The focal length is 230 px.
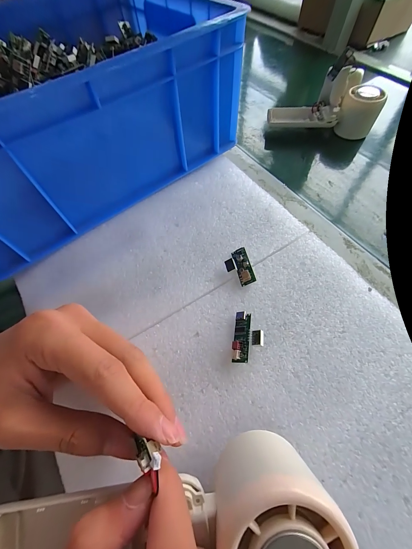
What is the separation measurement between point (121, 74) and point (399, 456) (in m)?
0.323

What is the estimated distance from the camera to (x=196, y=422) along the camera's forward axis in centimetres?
16.2

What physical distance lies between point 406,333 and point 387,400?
58 millimetres

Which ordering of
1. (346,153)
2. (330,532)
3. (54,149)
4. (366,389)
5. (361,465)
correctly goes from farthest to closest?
(346,153)
(54,149)
(366,389)
(361,465)
(330,532)

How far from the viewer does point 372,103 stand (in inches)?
13.14

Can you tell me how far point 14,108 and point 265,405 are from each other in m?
0.261

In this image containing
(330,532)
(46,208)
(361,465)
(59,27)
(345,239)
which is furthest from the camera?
(59,27)

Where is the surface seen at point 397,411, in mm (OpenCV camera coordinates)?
(132, 94, 161)

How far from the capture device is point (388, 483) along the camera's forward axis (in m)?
0.143

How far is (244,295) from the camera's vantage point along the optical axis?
0.674 ft

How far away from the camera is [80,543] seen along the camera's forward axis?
0.290 feet

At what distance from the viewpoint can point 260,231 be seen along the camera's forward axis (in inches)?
9.44

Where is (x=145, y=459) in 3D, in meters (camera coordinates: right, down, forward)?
(-0.027, 0.083, 0.105)

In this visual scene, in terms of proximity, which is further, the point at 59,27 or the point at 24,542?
the point at 59,27

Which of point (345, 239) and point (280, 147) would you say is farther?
point (280, 147)

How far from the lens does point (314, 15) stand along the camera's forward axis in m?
0.592

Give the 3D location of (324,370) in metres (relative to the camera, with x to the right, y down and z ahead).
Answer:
(0.088, 0.071, 0.174)

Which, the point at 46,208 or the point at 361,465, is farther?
the point at 46,208

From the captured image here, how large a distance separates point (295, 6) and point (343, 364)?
1.098 metres

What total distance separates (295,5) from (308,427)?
3.757ft

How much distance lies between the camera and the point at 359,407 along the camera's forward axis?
0.163 m

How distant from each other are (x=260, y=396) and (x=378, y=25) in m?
0.842

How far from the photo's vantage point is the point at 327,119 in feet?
1.184
